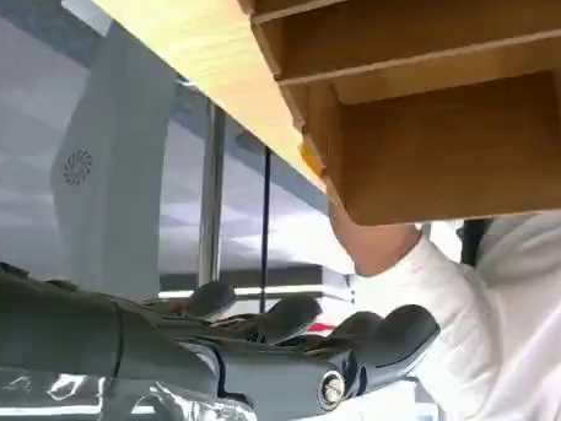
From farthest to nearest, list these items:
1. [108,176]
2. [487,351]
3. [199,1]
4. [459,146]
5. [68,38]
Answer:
[68,38]
[108,176]
[487,351]
[199,1]
[459,146]

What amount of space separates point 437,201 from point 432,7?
8.0 cm

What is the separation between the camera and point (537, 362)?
69.6 centimetres

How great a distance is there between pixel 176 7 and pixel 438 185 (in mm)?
187

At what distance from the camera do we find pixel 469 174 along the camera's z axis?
0.213 meters

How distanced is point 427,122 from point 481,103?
23mm

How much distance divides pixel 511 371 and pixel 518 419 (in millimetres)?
76

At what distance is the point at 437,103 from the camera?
0.227 m

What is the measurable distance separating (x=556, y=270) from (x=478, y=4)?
645 mm

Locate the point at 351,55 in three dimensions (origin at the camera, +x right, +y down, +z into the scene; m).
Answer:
(0.023, -0.050, 0.171)

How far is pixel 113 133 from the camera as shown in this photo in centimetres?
128.1

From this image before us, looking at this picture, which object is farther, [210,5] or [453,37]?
[210,5]

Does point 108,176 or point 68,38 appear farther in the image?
point 68,38

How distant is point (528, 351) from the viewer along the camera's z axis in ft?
2.285

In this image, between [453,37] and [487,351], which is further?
[487,351]

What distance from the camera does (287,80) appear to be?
179 millimetres

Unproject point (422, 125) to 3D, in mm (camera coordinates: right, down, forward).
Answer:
(61, -36, 227)

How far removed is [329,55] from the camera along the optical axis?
0.574 feet

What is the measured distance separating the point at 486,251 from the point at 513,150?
0.607 meters

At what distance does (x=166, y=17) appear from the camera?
1.034 feet

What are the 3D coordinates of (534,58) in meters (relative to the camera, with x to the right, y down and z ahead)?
(0.100, -0.060, 0.206)

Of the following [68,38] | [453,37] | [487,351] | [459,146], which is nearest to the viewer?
[453,37]

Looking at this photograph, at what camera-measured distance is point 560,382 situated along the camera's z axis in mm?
696
